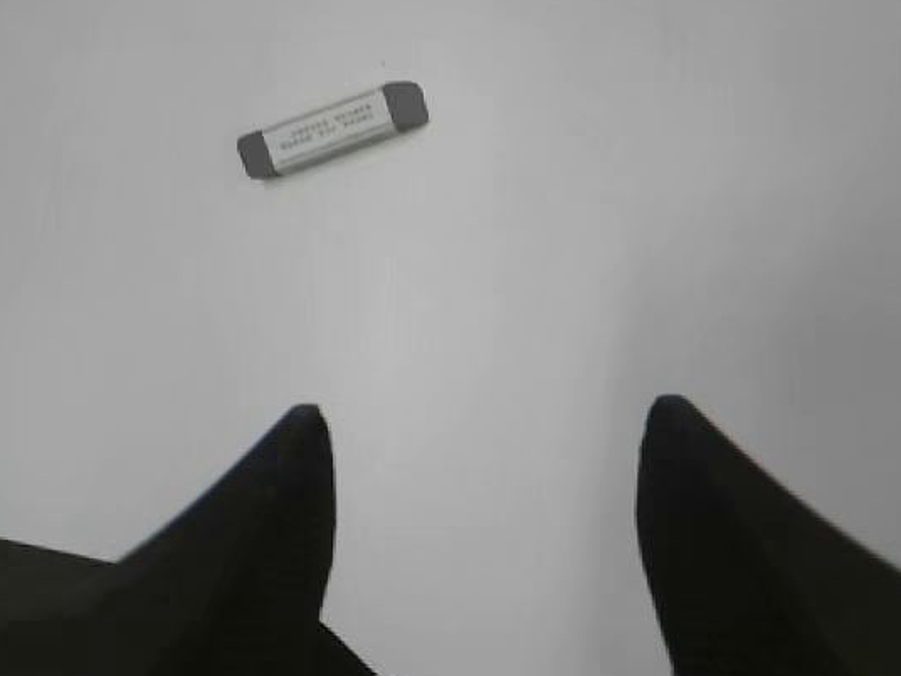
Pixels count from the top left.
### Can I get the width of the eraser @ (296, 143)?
0.6 inches

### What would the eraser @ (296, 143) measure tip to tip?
2.5 inches

